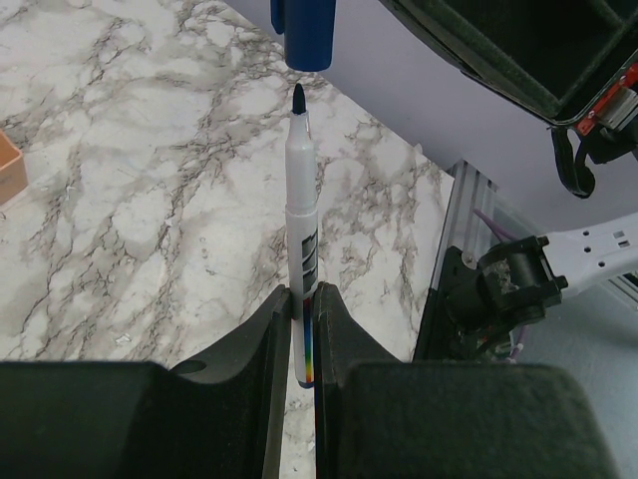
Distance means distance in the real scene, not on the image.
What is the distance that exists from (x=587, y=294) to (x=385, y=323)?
47.8 cm

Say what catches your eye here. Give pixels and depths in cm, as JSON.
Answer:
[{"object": "blue pen cap", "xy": [307, 35], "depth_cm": 8.4}, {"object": "white-grey pen", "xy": [301, 200], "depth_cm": 11.1}]

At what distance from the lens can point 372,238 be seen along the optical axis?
0.516 m

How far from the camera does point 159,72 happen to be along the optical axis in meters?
0.471

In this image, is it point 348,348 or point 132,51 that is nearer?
point 348,348

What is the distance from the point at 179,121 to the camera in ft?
1.483

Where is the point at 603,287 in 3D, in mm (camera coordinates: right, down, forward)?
(543, 83, 748)

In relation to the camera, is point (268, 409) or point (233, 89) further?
point (233, 89)

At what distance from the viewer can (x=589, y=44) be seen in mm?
97

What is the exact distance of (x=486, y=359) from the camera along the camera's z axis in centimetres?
50.0

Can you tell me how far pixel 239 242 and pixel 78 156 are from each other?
0.575ft

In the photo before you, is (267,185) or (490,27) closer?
(490,27)

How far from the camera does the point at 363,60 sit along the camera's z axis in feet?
2.054

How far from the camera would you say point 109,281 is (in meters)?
0.337

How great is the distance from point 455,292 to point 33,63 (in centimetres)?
54.0

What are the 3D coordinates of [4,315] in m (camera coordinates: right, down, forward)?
(-0.240, 0.054, 0.292)

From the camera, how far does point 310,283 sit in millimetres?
131

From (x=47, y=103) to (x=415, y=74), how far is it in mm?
498
